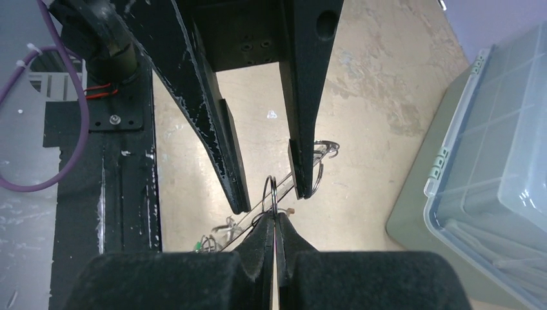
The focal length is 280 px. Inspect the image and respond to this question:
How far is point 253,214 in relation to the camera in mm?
393

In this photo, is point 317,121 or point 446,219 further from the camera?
point 317,121

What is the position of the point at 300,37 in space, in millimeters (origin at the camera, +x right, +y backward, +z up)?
(8, -95, 41)

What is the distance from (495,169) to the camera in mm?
301

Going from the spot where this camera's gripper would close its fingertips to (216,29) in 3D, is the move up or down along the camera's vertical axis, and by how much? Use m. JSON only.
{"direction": "up", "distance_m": 0.081}

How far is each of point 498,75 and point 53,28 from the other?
0.594 m

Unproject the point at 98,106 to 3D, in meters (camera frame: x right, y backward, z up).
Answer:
(-0.246, -0.378, 0.071)

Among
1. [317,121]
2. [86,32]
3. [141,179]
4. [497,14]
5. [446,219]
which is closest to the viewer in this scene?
[86,32]

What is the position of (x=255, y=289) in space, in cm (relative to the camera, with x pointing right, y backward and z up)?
(-0.4, -4.8, -2.2)

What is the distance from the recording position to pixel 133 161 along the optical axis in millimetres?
372

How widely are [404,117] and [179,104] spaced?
52.4cm

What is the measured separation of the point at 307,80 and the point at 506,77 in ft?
1.480

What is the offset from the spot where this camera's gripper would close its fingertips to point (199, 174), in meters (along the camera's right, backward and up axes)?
(-0.109, -0.244, 0.005)

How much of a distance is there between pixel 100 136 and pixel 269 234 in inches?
14.18

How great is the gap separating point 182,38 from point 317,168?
0.373 meters

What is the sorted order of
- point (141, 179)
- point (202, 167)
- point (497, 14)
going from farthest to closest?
point (497, 14), point (202, 167), point (141, 179)

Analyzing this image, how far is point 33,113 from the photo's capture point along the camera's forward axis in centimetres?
35.5

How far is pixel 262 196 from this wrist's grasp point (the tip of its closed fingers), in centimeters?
25.7

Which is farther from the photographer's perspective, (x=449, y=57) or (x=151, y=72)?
(x=449, y=57)

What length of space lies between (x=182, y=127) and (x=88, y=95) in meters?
0.129

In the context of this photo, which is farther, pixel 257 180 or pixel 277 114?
pixel 277 114

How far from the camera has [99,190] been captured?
1.133 ft

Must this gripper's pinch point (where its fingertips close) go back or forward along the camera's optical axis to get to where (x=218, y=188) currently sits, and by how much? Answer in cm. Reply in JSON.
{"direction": "forward", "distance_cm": 24.4}

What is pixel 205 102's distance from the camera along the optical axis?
106 millimetres

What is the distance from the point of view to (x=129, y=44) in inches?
14.18

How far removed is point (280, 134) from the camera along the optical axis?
45.2cm

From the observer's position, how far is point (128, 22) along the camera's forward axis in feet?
0.279
